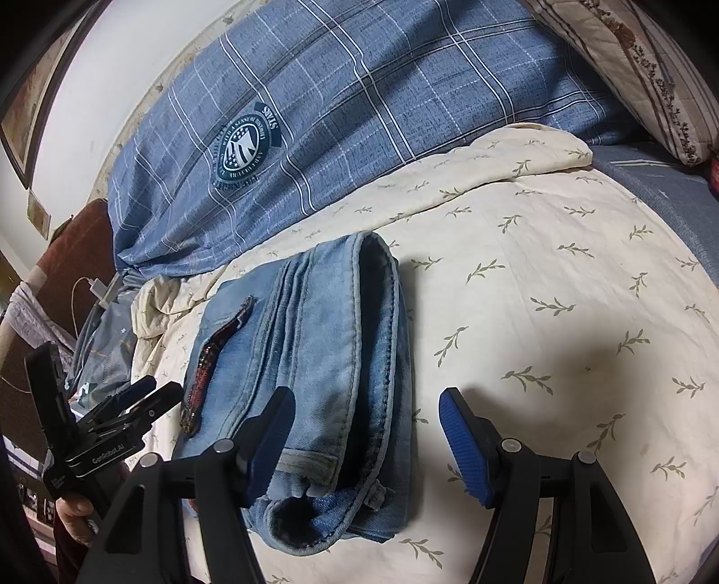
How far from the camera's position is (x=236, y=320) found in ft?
0.607

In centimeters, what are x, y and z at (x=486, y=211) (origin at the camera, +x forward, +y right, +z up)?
(19.2, 9.7, 8.3)

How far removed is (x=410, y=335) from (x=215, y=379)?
0.447 feet

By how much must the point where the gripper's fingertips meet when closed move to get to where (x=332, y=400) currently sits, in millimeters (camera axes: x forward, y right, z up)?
(5, -17, -6)

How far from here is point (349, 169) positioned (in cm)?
33.5

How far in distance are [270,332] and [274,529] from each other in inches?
4.65

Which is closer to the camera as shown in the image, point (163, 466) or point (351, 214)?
point (163, 466)

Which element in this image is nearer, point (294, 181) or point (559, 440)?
point (559, 440)

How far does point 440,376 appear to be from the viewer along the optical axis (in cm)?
14.8

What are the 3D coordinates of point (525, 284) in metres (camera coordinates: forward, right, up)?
(0.144, 0.096, 0.019)

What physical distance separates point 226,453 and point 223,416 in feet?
0.316

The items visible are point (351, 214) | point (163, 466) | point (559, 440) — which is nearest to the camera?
point (163, 466)

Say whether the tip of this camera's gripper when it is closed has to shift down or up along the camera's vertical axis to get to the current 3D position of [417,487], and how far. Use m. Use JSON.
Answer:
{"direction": "down", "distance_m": 0.051}

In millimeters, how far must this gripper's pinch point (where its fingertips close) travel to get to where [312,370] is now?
36

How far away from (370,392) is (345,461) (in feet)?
0.126

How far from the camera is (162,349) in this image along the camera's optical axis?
421 mm

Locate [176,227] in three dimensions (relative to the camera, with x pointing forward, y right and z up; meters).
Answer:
(0.413, -0.354, 0.167)

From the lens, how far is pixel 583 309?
119mm

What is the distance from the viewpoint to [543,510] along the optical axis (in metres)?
0.082

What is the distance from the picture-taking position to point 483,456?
0.070m

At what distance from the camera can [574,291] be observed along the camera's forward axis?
0.127m

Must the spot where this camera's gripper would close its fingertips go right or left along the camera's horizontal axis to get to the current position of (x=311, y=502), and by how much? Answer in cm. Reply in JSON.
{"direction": "left", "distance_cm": 2.7}

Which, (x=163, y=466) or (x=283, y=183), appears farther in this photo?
(x=283, y=183)

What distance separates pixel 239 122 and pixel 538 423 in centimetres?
53.5

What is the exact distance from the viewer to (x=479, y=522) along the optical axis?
0.310 feet

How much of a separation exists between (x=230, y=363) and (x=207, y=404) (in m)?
0.034

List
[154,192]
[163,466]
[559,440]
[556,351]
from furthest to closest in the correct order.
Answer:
[154,192], [556,351], [559,440], [163,466]
